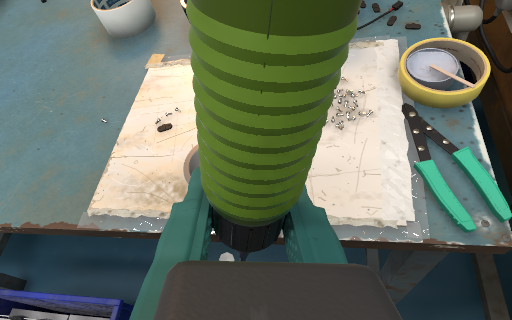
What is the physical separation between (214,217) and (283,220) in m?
0.027

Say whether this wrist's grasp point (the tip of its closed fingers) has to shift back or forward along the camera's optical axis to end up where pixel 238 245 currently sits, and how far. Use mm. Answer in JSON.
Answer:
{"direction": "back", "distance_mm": 40}

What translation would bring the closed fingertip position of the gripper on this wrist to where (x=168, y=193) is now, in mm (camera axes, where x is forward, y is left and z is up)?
(186, 88, -24)

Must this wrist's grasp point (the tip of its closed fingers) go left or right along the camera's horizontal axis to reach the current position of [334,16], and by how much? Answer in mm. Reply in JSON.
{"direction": "right", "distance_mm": 20}

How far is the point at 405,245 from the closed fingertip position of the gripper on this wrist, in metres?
0.197

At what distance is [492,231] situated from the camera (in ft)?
0.920

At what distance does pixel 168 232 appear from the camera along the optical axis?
0.109m

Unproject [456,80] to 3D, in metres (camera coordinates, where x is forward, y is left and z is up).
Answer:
(0.369, -0.221, 0.088)

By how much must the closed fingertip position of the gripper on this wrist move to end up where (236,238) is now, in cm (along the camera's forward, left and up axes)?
(-4.3, 0.3, -1.8)

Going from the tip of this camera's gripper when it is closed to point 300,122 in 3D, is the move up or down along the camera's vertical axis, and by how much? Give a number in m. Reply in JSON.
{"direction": "up", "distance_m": 0.021}

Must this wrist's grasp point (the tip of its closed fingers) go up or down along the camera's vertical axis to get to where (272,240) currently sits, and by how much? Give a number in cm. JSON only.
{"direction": "down", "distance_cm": 2.0}

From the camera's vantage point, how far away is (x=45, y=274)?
1177 millimetres

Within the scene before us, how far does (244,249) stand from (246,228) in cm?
1.5

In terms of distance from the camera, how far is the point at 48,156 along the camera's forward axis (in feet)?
1.374

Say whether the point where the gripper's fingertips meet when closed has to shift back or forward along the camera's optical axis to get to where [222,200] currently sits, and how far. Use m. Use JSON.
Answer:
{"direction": "back", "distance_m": 0.061}

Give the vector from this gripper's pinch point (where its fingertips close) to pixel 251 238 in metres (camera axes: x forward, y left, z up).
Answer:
(-0.045, -0.003, -0.017)

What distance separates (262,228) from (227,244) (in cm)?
2.0

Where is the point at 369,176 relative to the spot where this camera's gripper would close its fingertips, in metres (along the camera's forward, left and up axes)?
(0.155, -0.114, -0.004)

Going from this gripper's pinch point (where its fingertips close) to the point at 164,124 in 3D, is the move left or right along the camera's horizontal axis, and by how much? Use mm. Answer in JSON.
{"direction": "left", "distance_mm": 105}

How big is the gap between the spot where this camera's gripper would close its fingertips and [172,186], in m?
0.208
